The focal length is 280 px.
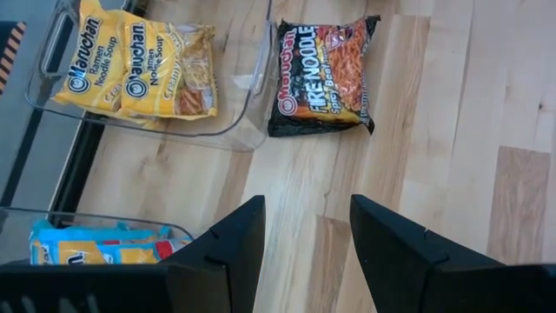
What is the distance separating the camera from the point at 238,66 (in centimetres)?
38.1

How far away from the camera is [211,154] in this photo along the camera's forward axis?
0.36 m

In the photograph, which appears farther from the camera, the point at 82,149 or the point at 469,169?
the point at 82,149

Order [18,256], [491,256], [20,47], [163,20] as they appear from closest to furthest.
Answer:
[491,256] → [18,256] → [163,20] → [20,47]

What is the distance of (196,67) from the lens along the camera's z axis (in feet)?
1.12

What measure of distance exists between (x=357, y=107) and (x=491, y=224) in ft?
0.59

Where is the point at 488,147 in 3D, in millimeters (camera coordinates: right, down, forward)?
(221, -13, 296)

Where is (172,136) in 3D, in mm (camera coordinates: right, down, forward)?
(-146, -31, 380)

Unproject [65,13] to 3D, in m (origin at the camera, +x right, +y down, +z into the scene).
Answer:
(-0.260, -0.177, 0.337)

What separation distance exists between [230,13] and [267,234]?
311 millimetres

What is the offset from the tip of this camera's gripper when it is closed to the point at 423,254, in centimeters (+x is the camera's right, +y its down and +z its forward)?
(2.1, 0.2, -4.8)

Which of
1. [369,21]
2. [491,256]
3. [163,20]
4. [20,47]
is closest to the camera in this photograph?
[491,256]

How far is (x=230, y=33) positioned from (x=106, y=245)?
306 mm

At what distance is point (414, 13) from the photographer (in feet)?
1.13

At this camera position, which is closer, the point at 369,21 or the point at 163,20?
the point at 369,21

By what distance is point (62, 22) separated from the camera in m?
0.33

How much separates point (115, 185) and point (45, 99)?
0.13m

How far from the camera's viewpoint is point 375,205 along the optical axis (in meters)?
0.10

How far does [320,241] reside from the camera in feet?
1.02

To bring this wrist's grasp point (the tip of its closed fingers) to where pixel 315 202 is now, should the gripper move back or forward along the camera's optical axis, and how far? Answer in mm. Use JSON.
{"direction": "forward", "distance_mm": 212}

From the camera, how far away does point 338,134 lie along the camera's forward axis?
33.3 centimetres

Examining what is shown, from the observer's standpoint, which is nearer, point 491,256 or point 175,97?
point 491,256

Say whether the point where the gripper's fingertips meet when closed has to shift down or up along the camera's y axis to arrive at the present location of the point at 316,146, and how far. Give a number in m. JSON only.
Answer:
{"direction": "up", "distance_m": 0.035}

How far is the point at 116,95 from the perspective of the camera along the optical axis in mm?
341

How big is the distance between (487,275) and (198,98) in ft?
1.11

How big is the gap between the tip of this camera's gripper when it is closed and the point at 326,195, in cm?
21.6

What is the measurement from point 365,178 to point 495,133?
0.14 metres
